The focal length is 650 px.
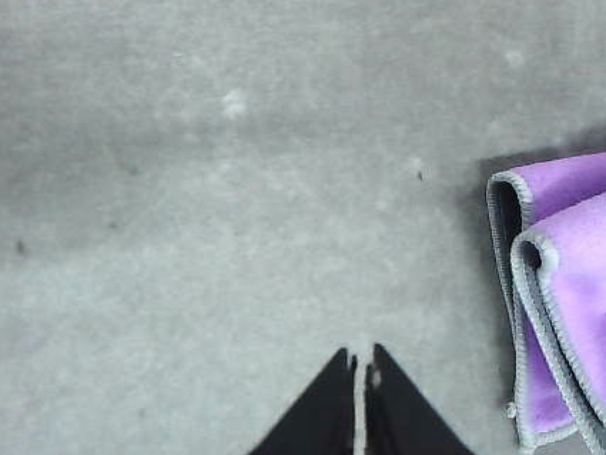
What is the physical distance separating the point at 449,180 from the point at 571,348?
3.35 inches

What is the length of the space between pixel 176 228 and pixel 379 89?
0.098 m

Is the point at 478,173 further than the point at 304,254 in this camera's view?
Yes

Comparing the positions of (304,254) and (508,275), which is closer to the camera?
(304,254)

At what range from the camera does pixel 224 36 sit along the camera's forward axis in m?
0.243

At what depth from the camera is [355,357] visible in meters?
0.250

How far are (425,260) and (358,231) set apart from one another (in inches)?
1.28

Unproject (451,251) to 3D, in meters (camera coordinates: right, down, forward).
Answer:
(0.063, 0.010, 0.270)

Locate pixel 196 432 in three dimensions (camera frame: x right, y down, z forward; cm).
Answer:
(-3.8, 7.3, 23.8)

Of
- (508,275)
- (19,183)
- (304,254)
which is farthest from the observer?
(508,275)

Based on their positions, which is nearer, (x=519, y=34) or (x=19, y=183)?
(x=19, y=183)

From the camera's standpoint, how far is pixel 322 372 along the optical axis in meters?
0.116

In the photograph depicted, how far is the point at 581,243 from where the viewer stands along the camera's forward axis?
0.782 ft

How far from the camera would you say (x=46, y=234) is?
8.85 inches

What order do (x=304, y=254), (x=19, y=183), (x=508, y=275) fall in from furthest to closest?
1. (x=508, y=275)
2. (x=304, y=254)
3. (x=19, y=183)

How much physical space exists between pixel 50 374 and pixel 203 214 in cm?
7.3

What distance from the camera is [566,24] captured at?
28.9 centimetres

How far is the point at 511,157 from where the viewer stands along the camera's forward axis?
0.917 ft

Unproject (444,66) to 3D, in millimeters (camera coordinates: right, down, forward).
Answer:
(60, -69, 270)

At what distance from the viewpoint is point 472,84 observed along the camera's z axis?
0.274 metres

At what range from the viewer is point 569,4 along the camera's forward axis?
29.0 cm

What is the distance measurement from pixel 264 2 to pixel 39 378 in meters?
0.155

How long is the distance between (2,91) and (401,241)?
0.153m
